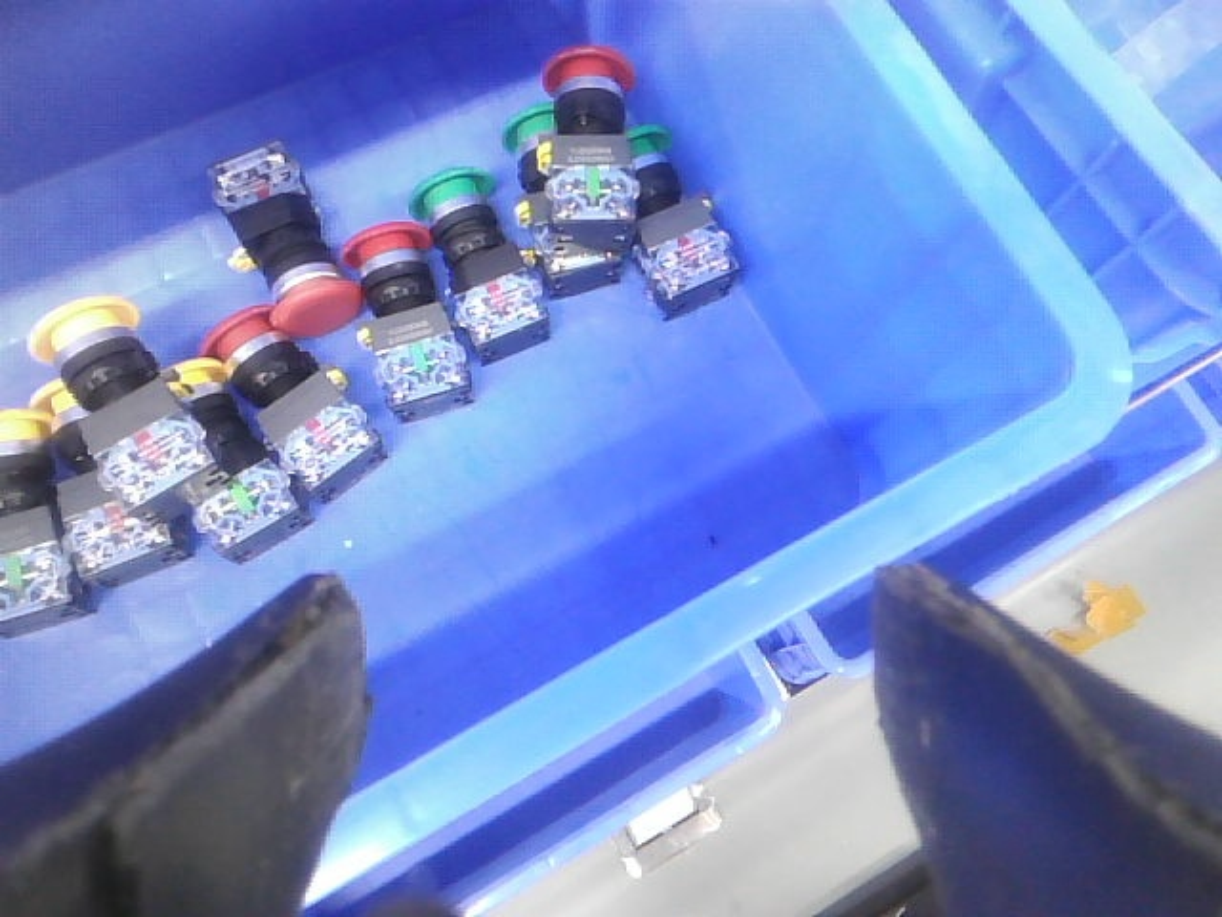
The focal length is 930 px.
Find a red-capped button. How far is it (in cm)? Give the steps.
Position in the image: (575, 62)
Opposite edges: (542, 71), (632, 67)
Apparent size = sqrt((632 - 542)**2 + (71 - 67)**2) = 90 px
Actual size ~ 3.7 cm
Distance from the camera = focal length * actual size / apparent size = 930 * 3.7 / 90 = 38.2 cm
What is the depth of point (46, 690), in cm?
34.9
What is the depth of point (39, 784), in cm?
6.2
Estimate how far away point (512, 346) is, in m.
0.393
